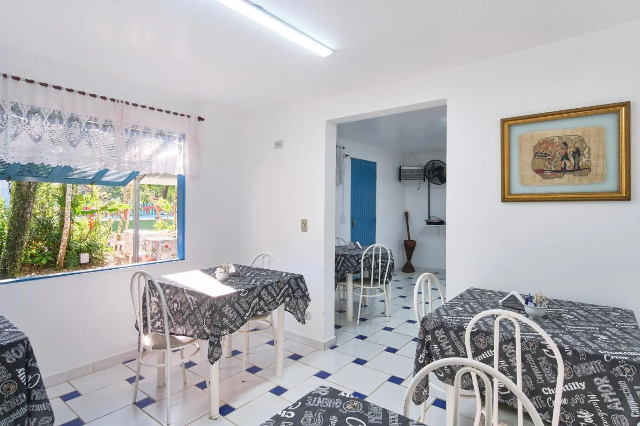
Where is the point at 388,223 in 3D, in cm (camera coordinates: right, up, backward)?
(134, -21, -669)

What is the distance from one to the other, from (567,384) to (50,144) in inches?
131

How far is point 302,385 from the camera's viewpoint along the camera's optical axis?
2.56 metres

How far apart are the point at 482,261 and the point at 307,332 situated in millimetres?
1829

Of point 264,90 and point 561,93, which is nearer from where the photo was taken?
point 561,93

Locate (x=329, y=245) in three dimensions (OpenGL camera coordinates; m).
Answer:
(0.09, -0.32, -3.32)

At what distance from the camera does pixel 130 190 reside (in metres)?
3.20

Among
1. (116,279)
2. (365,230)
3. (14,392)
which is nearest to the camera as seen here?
(14,392)

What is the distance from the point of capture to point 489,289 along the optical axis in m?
2.31

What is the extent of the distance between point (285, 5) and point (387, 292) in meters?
3.31

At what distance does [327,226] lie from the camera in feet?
10.7

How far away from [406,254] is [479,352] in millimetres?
5475

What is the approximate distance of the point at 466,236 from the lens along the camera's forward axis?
7.92ft

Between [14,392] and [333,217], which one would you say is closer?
[14,392]

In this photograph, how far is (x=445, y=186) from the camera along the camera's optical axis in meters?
6.95

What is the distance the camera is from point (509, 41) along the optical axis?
208cm

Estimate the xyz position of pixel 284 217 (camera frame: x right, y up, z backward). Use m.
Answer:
(-0.37, -0.05, -3.54)

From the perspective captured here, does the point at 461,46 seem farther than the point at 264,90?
No

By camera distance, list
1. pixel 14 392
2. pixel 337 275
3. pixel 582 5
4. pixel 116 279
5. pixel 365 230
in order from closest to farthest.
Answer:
1. pixel 14 392
2. pixel 582 5
3. pixel 116 279
4. pixel 337 275
5. pixel 365 230

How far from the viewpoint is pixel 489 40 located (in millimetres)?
2057

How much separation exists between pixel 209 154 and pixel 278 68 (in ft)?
4.79

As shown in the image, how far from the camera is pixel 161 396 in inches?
94.2

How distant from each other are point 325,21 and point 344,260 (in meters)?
2.59
